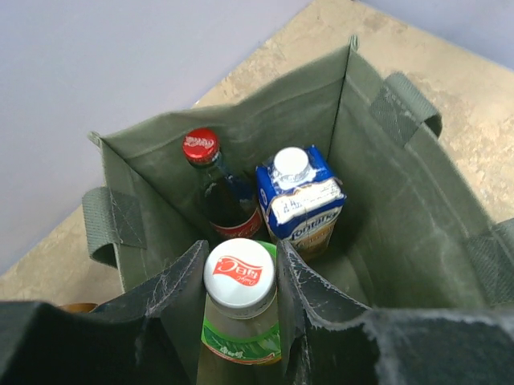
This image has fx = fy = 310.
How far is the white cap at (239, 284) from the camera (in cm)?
12.4
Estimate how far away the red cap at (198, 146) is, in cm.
22.4
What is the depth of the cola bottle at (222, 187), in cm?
31.0
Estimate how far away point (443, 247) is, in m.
0.213
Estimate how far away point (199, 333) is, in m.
0.116
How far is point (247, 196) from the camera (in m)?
0.313
